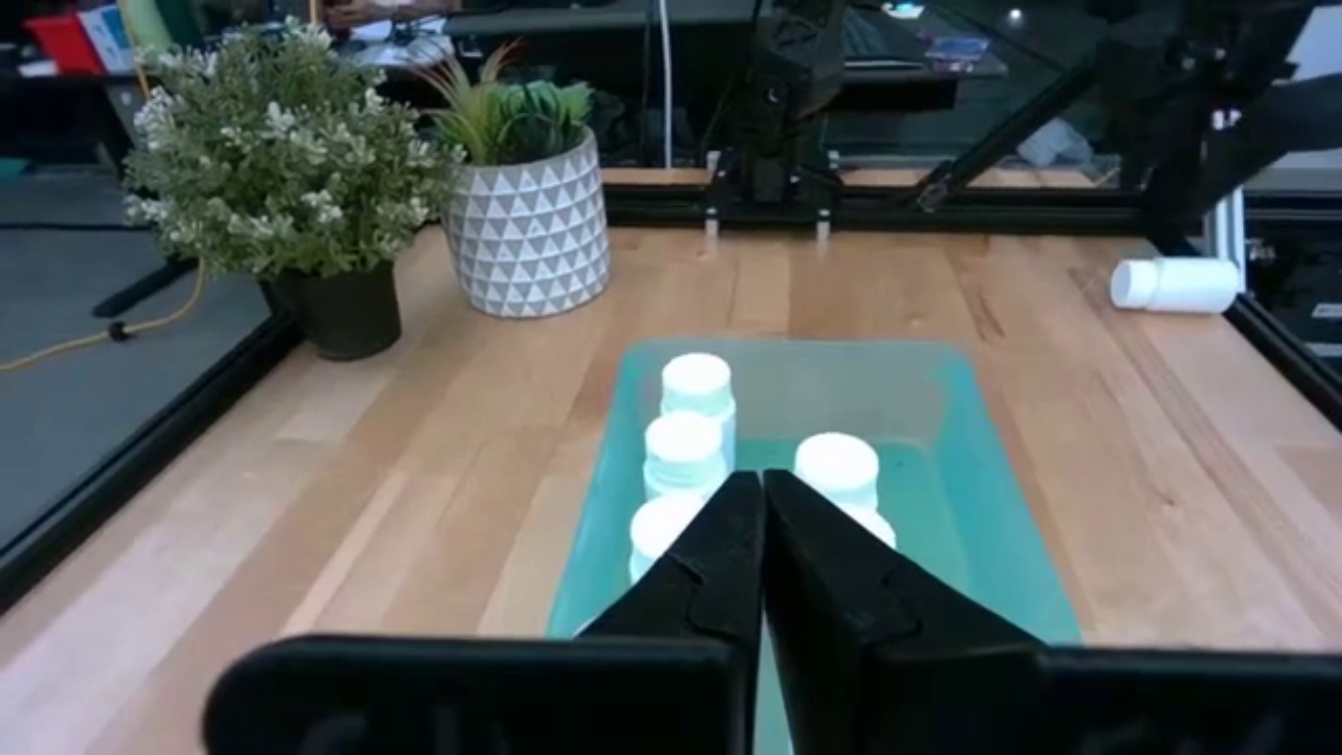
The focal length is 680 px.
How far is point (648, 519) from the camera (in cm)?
28.0
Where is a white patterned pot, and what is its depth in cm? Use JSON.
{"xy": [525, 219], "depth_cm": 50.8}
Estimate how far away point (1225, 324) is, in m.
0.512
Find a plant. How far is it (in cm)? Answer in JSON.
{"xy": [290, 181], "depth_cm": 39.6}
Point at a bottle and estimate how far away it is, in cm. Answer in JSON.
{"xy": [682, 439], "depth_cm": 32.0}
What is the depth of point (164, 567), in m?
0.358
